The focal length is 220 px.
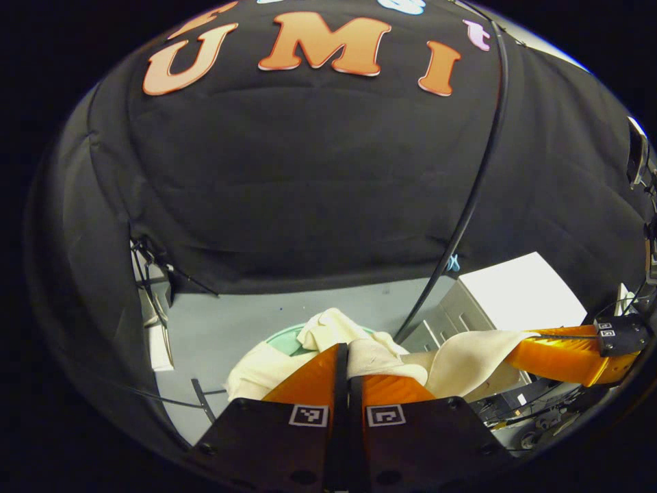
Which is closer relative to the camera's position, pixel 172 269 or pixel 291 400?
pixel 291 400

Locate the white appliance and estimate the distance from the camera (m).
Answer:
[513, 294], 0.416 m

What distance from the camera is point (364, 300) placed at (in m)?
1.086

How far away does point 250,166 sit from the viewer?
0.638m

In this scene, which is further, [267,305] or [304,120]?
[267,305]

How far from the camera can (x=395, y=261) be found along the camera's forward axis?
42.38 inches

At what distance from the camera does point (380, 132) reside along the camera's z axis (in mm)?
610

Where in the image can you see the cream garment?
[458,359]

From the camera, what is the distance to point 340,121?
572mm

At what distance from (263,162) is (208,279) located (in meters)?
0.732

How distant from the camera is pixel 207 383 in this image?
638 millimetres

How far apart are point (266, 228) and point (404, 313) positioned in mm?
807

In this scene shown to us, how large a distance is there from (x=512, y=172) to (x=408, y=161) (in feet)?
1.575

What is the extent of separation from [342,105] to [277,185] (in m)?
0.371

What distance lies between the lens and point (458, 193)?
772 mm

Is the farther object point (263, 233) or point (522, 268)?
point (263, 233)

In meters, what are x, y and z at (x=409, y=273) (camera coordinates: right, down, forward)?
(0.454, 0.173, 1.160)

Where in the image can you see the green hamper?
[284, 337]

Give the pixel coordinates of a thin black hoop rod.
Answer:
(460, 226)

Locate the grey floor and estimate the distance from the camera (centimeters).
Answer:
(219,329), 88.9 centimeters

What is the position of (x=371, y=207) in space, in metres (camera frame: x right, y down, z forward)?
(0.164, -0.174, 0.822)

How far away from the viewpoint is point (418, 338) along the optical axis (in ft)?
2.226
